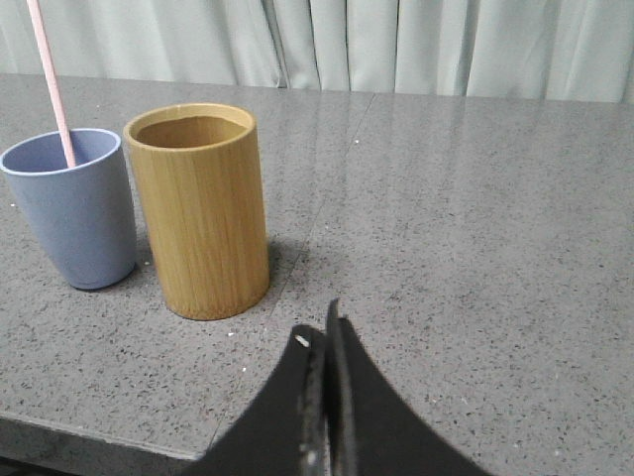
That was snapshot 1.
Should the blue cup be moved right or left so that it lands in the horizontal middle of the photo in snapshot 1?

Right.

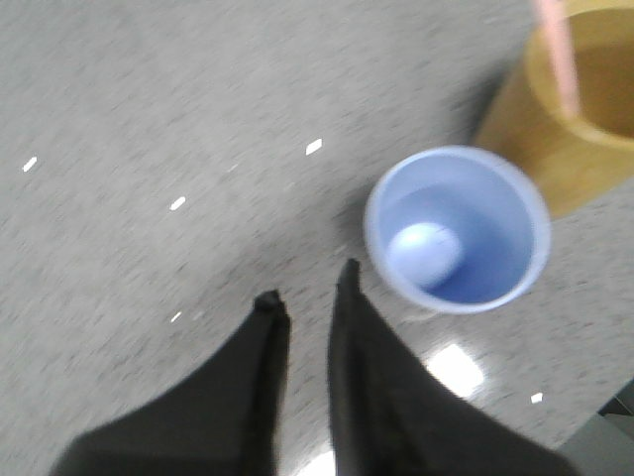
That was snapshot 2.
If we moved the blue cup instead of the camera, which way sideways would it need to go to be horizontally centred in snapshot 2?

Left.

